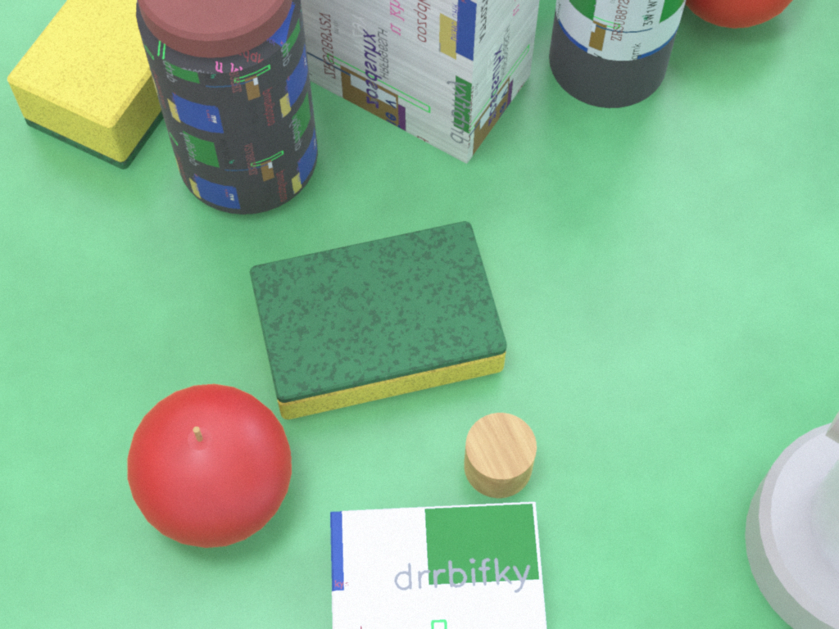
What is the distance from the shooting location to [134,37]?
0.678 meters

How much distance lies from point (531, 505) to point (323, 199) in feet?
0.621

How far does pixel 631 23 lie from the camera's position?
2.122ft

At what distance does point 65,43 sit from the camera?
0.676 metres

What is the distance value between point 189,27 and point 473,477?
0.728 ft

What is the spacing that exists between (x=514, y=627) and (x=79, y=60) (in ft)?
1.091

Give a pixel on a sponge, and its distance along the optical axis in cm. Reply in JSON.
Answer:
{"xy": [378, 319], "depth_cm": 62.8}

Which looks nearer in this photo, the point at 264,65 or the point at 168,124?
the point at 264,65

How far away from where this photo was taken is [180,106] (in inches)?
23.73

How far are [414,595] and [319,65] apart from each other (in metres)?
0.269

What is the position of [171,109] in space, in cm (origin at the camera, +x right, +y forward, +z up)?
(-10.7, 61.2, 8.8)

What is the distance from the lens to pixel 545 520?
2.020ft

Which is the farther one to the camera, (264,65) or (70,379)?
(70,379)

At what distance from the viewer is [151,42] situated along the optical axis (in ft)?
1.892

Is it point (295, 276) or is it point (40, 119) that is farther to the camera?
point (40, 119)

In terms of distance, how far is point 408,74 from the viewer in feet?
2.155

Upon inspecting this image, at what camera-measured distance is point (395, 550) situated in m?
0.582

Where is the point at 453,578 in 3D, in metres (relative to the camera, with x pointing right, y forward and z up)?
(0.014, 0.577, -0.107)
